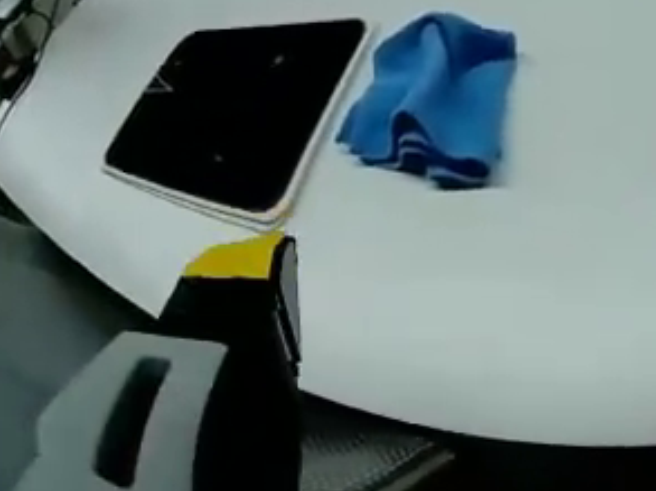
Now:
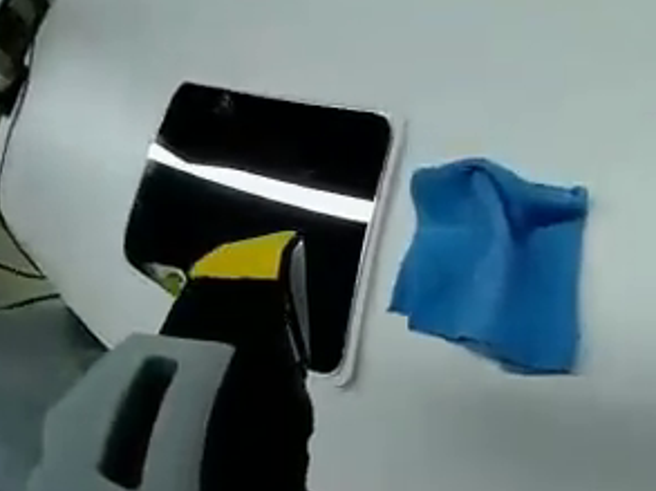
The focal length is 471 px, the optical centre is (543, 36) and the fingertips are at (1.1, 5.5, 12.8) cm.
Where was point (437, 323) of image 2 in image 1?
[375, 149]
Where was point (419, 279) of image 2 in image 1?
[365, 115]
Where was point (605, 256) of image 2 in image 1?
[533, 96]
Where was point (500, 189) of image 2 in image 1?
[443, 29]
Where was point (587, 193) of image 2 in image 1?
[516, 41]
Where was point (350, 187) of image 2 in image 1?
[321, 77]
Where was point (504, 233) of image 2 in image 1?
[441, 56]
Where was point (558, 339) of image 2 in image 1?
[482, 142]
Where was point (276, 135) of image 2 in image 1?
[263, 53]
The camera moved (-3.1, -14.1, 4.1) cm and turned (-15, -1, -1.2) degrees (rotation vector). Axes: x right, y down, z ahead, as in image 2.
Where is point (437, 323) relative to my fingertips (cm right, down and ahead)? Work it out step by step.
Match in image 1: (375, 149)
Lens distortion: too large to triangulate
Depth by eye: about 19.0 cm
Right of the camera: about -5.1 cm
Down from the camera: about 13.7 cm
From the fingertips = (right, down, depth) - fingertips = (-5.1, 13.7, 19.0) - (1.1, 5.5, 12.8) = (-6.2, 8.2, 6.2) cm
If I closed now, would that point be between the fingertips? no
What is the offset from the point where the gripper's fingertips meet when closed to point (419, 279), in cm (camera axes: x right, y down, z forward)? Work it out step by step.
Match in image 1: (365, 115)
Lens distortion: too large to triangulate
Depth by eye: about 20.0 cm
Right of the camera: about -6.0 cm
Down from the camera: about 11.7 cm
From the fingertips = (right, down, depth) - fingertips = (-6.0, 11.7, 20.0) - (1.1, 5.5, 12.8) = (-7.1, 6.2, 7.2) cm
If I closed now, would that point be between the fingertips? no
